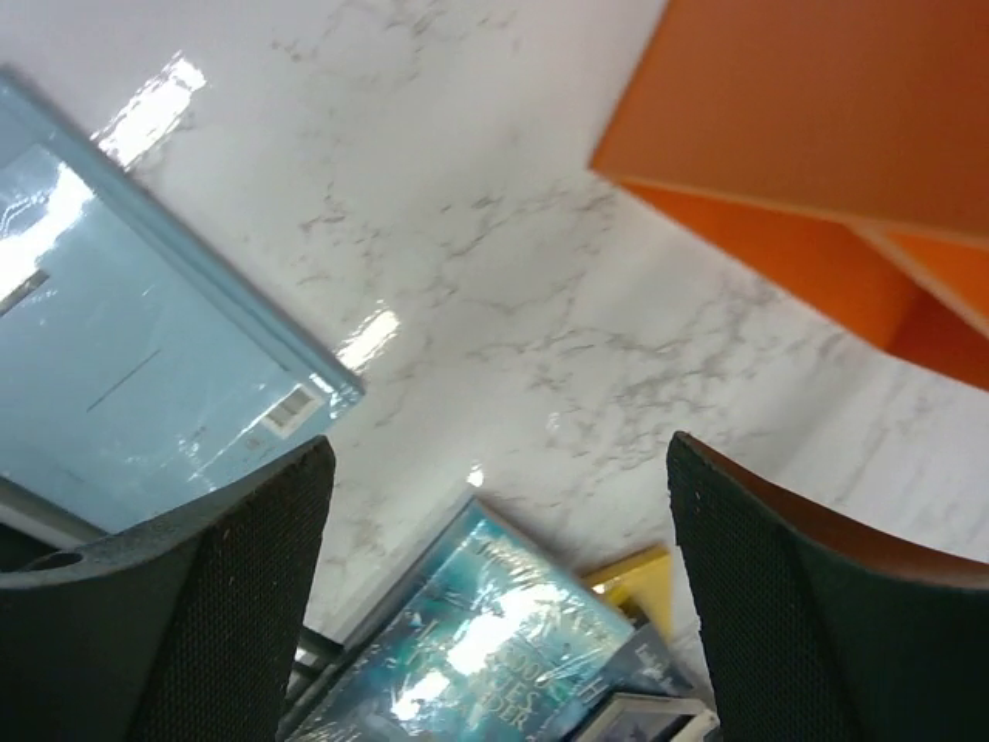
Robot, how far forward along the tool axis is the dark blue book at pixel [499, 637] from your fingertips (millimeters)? I'd say 45 mm.
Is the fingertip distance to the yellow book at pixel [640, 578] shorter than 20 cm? No
